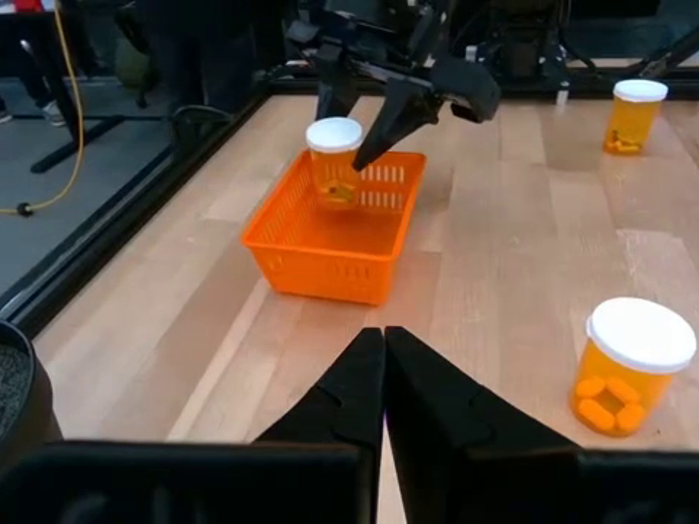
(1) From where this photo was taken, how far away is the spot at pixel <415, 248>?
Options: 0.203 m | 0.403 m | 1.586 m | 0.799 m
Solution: 0.403 m
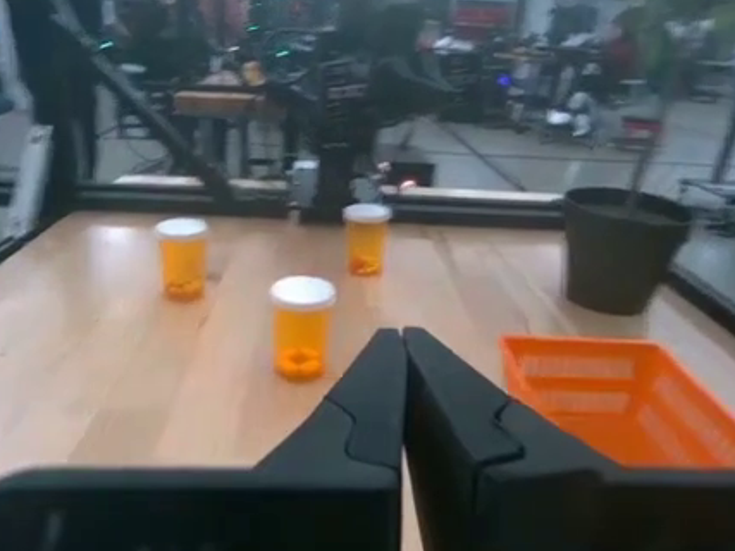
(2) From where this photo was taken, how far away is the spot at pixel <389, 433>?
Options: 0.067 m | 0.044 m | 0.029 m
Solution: 0.067 m
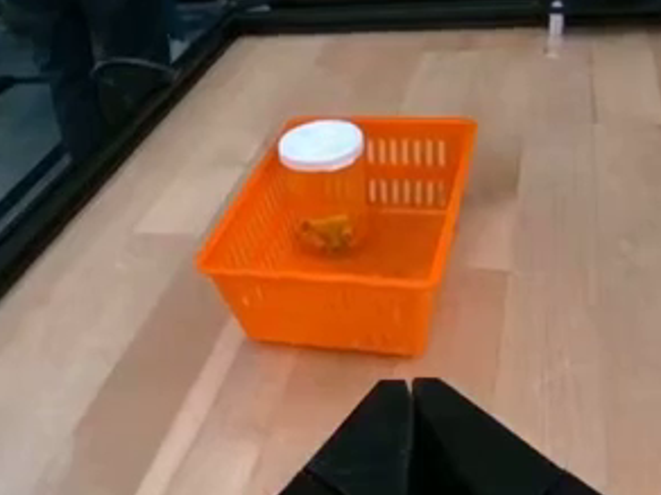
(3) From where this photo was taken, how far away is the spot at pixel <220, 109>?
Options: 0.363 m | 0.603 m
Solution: 0.603 m
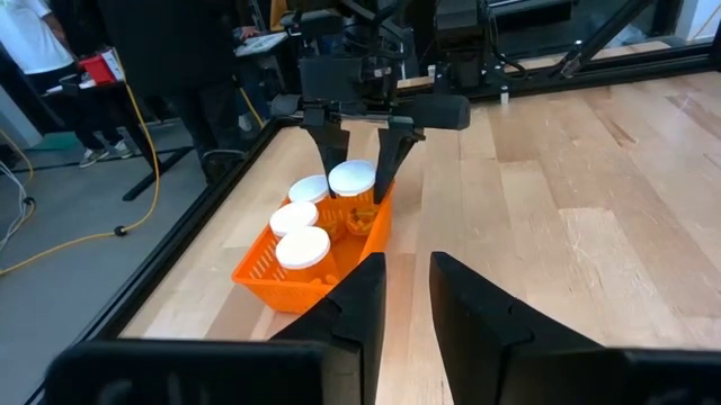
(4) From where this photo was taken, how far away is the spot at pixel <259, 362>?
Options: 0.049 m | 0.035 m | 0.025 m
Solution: 0.035 m
